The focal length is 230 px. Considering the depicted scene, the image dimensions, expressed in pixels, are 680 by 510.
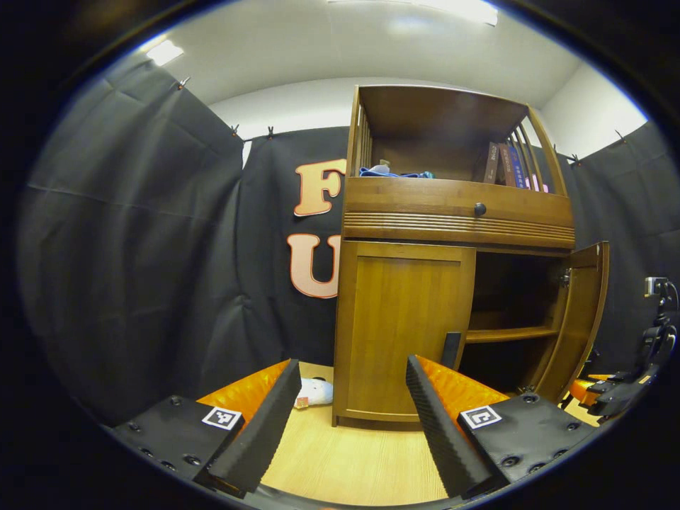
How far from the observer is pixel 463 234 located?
16.10 inches

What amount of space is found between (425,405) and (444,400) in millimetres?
12

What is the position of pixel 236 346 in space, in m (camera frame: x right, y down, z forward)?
(-0.514, 0.500, 0.945)

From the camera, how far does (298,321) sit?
1.04 m

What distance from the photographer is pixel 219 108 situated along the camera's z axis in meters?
1.32

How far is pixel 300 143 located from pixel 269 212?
19.28 inches

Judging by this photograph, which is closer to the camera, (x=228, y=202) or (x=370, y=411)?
(x=370, y=411)

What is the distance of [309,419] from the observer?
1.715 feet

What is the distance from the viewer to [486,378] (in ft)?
1.89

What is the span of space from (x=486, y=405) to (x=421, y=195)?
442 mm

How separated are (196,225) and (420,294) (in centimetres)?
93.5

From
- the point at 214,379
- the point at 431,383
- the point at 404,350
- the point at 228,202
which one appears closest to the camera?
the point at 431,383

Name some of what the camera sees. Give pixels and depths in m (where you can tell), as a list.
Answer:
- shoe cabinet (456, 212): 0.415 m
- tabletop (353, 463)
- small white toy (315, 391): 0.606 m
- shelf (501, 333): 0.409 m

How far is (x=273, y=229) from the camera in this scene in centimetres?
109.3

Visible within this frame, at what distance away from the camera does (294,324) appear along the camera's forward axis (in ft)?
3.43

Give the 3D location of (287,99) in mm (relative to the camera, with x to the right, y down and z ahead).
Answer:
(-398, -1274, 1246)

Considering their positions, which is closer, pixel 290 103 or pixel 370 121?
pixel 370 121

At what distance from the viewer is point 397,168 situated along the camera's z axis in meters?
0.89
